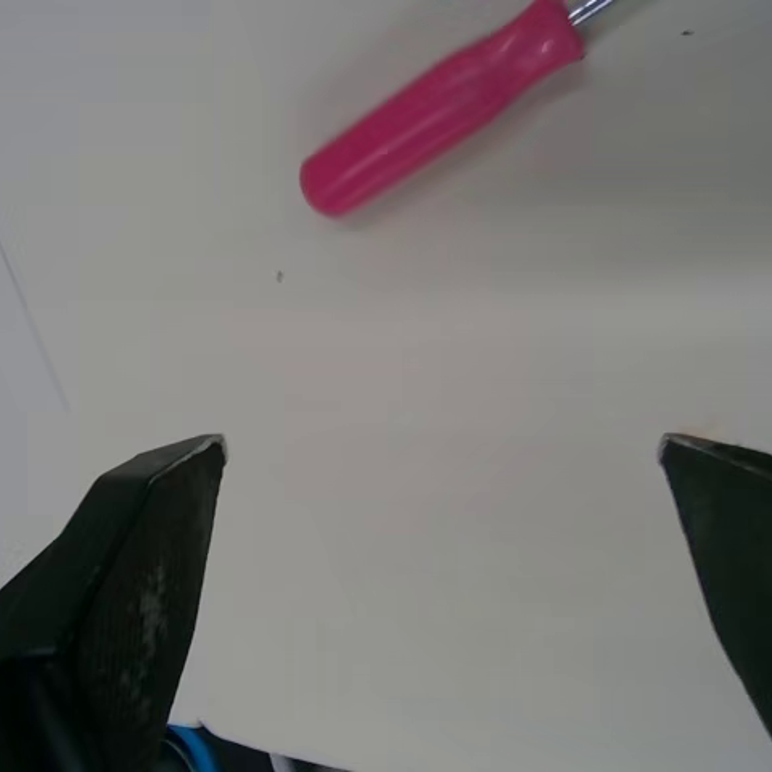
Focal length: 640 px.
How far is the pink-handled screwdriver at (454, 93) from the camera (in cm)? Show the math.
True size ≈ 2.0 cm
Endpoints: (435, 64), (479, 128)
Size in pixels = √((479 − 435)² + (128 − 64)²) = 78 px
Depth = focal length × true size ÷ size in pixels = 640 × 2.0 ÷ 78 = 16.4 cm
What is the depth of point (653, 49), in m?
0.164
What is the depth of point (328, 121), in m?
0.205
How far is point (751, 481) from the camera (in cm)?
7.8
